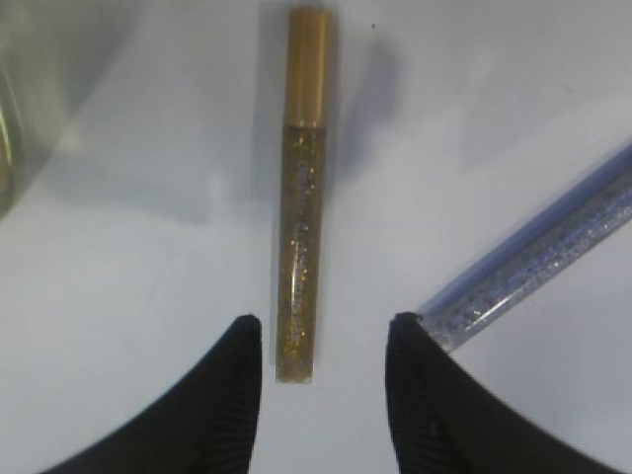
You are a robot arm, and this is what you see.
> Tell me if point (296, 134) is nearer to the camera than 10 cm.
No
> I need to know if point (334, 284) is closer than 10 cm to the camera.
No
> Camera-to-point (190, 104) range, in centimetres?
15.0
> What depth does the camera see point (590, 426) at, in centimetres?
21.4
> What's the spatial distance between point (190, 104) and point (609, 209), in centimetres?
14.5
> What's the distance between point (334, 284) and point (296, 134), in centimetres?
6.0
